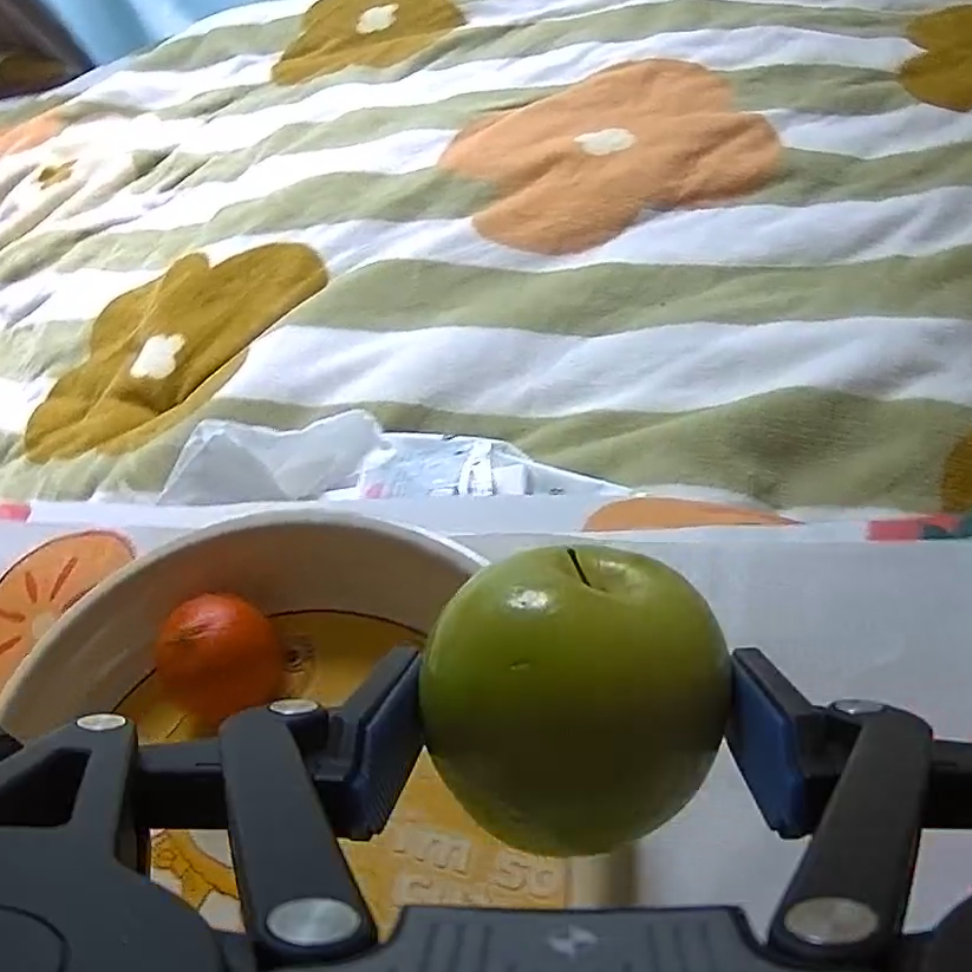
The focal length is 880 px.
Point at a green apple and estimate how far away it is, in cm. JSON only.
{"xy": [576, 702], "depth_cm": 11.6}
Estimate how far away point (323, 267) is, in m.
0.679
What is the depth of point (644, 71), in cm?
77.2
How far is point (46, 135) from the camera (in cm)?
99.2
